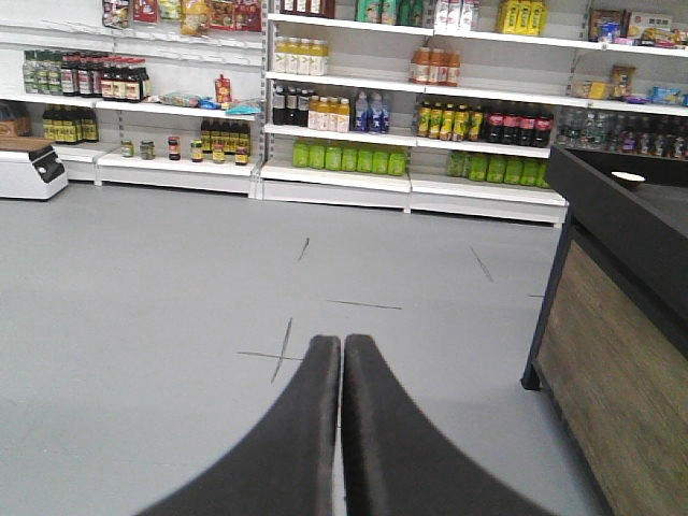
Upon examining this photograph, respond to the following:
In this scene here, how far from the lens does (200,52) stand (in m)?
3.314

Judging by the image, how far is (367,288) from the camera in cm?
225.3

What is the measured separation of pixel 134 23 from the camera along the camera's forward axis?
3.250m

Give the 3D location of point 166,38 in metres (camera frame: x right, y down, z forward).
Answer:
(-1.066, -1.243, 3.260)

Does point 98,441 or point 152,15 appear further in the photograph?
point 152,15

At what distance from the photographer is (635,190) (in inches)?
54.53

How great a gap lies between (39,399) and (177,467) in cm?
47.6

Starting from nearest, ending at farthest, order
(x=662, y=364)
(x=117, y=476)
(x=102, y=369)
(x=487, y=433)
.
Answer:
1. (x=662, y=364)
2. (x=117, y=476)
3. (x=487, y=433)
4. (x=102, y=369)

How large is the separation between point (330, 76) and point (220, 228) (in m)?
1.111

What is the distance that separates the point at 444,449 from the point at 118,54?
374.9 cm

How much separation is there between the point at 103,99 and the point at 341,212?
5.073 ft

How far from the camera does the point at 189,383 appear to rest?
1587 mm

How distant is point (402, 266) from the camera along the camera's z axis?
8.219 feet

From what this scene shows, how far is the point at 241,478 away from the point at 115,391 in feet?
5.371

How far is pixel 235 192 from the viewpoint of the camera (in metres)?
3.238

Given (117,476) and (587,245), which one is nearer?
(117,476)

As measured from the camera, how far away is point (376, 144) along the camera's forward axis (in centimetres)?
331.2

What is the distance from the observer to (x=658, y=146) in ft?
10.294

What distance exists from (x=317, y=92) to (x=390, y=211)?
871mm

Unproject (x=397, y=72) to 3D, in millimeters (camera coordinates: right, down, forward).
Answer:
(348, -1056, 3314)

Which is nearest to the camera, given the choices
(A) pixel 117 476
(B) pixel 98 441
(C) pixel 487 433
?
(A) pixel 117 476

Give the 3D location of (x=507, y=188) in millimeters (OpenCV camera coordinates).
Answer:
(1040, -333, 3327)

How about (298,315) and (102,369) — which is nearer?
(102,369)
